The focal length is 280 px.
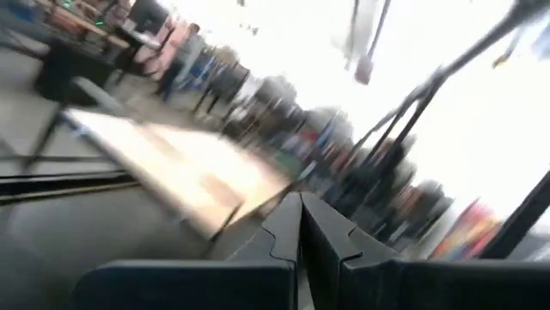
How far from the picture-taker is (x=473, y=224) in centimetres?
353.4

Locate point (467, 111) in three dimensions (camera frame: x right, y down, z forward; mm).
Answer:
(2503, -598, 3610)

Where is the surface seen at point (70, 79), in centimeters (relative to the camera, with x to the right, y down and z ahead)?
(-202.7, -76.4, 271.3)

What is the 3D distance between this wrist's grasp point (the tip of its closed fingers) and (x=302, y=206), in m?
0.019

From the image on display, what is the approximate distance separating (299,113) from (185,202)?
4.478 m

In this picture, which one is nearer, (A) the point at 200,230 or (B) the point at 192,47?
(A) the point at 200,230

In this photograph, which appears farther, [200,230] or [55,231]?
[55,231]

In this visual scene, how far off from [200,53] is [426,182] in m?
4.034

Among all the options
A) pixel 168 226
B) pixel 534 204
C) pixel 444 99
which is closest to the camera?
pixel 168 226

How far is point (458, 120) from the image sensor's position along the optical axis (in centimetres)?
366.2

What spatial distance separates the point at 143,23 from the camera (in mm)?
3775

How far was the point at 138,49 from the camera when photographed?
3.863 metres

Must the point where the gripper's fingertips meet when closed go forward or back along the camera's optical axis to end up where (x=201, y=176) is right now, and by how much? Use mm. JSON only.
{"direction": "forward", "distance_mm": 244}

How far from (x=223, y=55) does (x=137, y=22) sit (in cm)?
144.7

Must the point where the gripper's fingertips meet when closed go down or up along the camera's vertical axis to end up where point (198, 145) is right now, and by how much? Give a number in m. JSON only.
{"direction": "up", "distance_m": 0.040}

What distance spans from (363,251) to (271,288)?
0.114 feet

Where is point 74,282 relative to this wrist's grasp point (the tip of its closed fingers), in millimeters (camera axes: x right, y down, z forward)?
(-219, 109, 175)

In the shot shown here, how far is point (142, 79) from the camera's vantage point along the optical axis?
429.2 cm

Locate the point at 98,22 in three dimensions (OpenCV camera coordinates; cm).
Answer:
(-210.2, -158.3, 324.6)

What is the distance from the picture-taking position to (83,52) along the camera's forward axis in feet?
8.822

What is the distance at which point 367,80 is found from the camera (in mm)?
4253

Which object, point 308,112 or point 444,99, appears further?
point 308,112

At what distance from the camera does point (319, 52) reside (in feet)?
14.741

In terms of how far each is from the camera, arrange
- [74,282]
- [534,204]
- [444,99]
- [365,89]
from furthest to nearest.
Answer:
1. [365,89]
2. [444,99]
3. [534,204]
4. [74,282]

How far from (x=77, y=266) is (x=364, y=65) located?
4.459 meters

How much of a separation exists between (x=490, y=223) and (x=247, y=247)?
166.17 inches

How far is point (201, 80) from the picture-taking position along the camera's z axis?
4.822 metres
